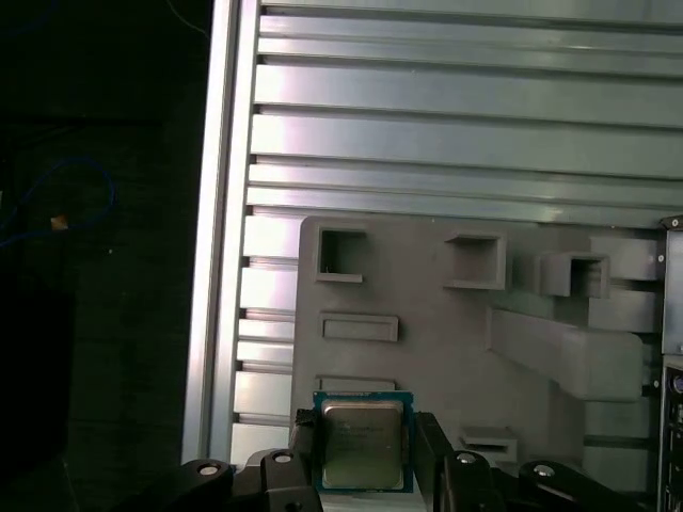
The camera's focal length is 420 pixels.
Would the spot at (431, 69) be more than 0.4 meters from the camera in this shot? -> No
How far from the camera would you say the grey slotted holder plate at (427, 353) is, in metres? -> 0.312 meters
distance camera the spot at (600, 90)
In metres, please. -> 0.322 meters
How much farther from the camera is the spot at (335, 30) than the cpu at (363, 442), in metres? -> 0.183 meters
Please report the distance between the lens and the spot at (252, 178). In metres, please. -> 0.327 meters
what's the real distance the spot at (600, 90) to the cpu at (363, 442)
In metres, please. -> 0.326 meters
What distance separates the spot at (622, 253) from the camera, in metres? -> 0.319 meters
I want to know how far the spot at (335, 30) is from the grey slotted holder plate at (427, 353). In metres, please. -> 0.259 meters
